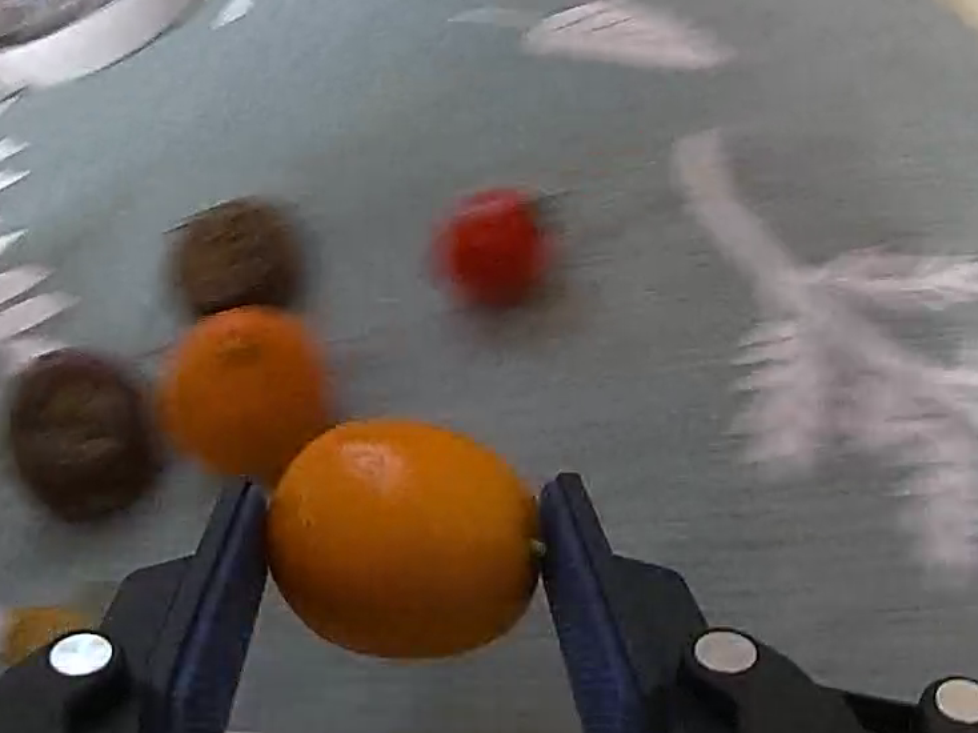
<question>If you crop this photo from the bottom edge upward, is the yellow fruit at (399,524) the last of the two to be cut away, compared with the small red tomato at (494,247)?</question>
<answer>No</answer>
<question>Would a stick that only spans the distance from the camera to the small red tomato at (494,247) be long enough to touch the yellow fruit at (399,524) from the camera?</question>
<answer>Yes</answer>
